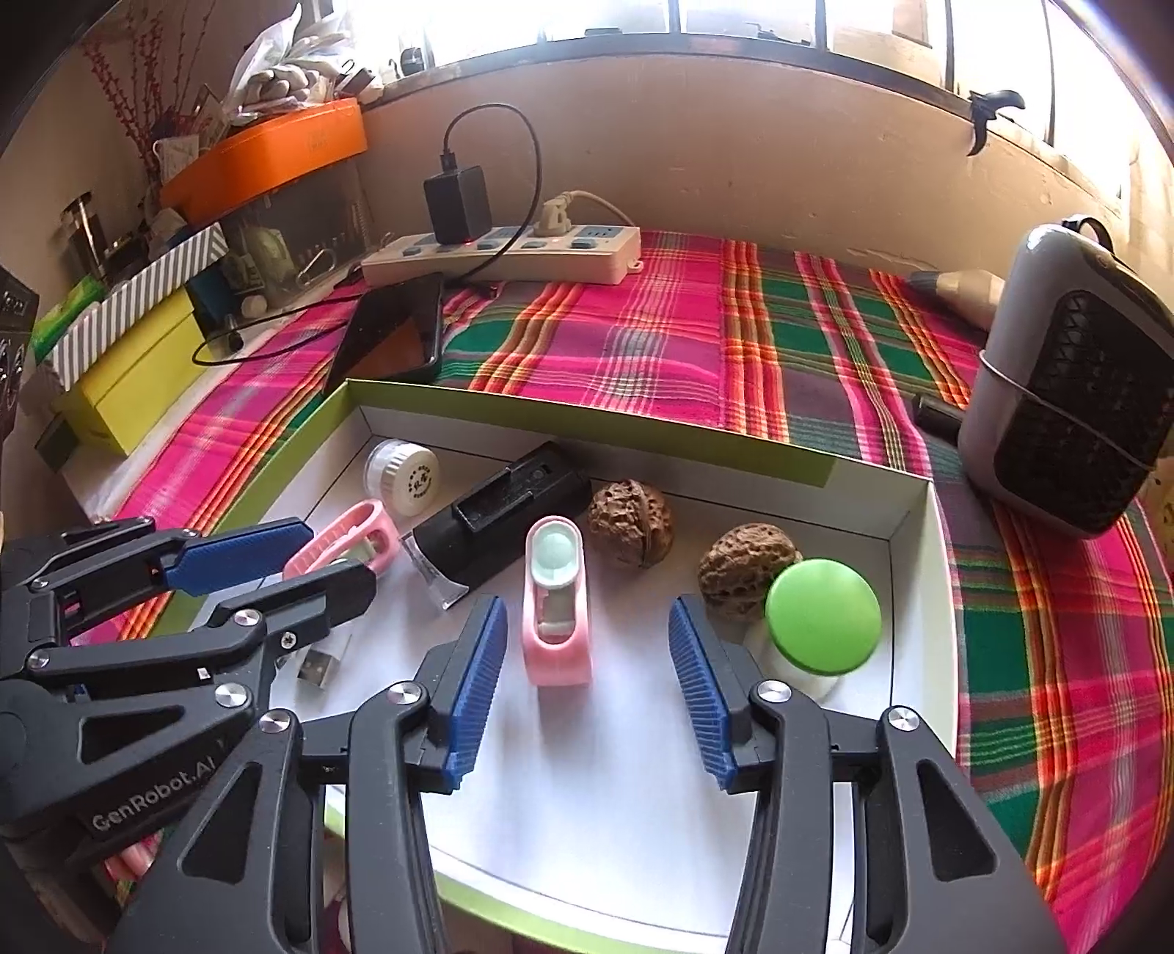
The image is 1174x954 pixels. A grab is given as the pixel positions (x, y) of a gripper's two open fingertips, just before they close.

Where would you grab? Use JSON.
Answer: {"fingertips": [[492, 610], [635, 616]]}

